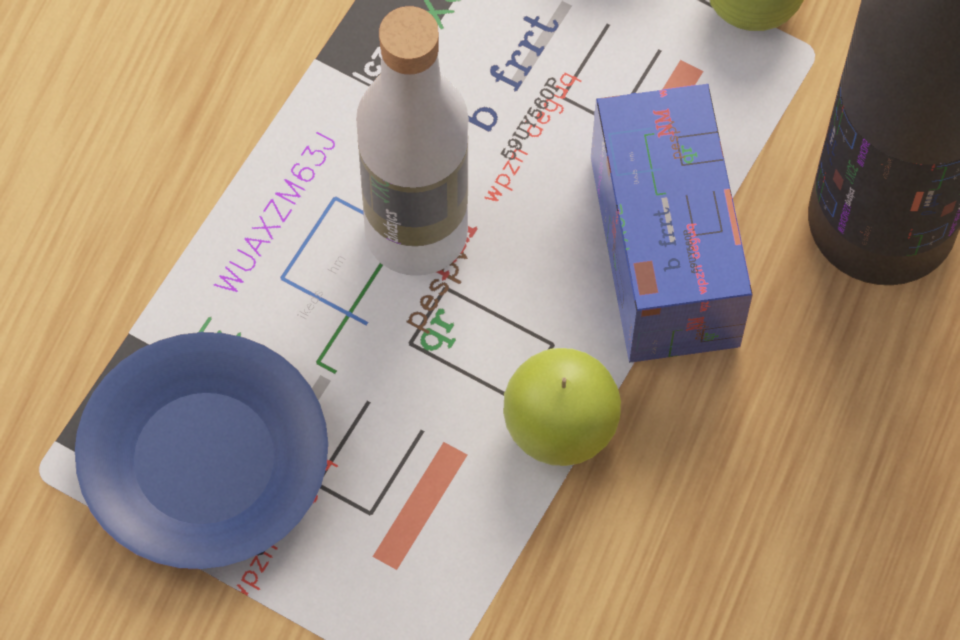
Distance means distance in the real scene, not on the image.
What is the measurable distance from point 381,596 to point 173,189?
278 millimetres

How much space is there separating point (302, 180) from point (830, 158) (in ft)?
1.025

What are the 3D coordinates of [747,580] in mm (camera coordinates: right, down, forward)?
(147, 143, 1531)

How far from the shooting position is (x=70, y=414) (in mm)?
1568

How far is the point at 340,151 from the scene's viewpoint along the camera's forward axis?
1.634m

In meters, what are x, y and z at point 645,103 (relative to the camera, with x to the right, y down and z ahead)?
(0.093, -0.122, 1.563)

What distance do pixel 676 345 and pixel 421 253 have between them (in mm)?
153

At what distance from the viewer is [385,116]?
4.774 feet

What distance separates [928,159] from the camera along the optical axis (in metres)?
1.455

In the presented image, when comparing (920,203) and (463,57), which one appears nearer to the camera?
(920,203)

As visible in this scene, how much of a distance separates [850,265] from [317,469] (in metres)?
0.328

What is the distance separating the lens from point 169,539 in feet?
5.004

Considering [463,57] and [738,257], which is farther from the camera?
[463,57]

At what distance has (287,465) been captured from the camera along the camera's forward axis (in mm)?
1546

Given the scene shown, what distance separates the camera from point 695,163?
1.548 m

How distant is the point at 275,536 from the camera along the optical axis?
1.519 m
